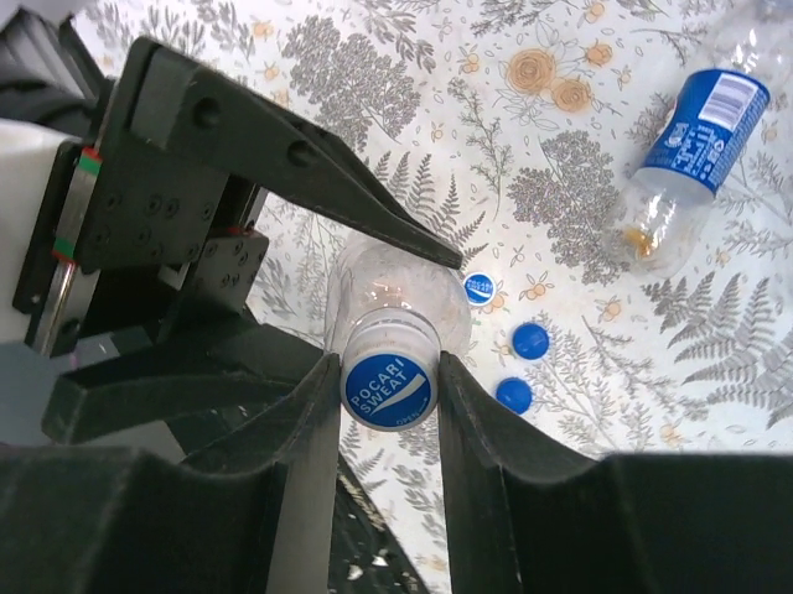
**Grasp planning: width of the blue cap seen at column 529, row 339 in cm? Answer in a sentence.**
The estimated width of the blue cap seen at column 529, row 339 is 3 centimetres.

**Checking: how far is the bottle seen at column 398, row 309 from the blue cap seen at column 529, row 339 in cm? Answer in a sentence.**
The actual distance between the bottle seen at column 398, row 309 and the blue cap seen at column 529, row 339 is close to 27 centimetres.

**For the bottle seen at column 398, row 309 and the blue cap seen at column 529, row 339, whose distance to the camera is larger? Answer in a sentence.**
Of the bottle seen at column 398, row 309 and the blue cap seen at column 529, row 339, the more distant from the viewpoint is the blue cap.

**Estimate depth: the white cap seen at column 392, row 353. I need it in cm. Answer in a sentence.**
The white cap seen at column 392, row 353 lies at roughly 14 centimetres from the camera.

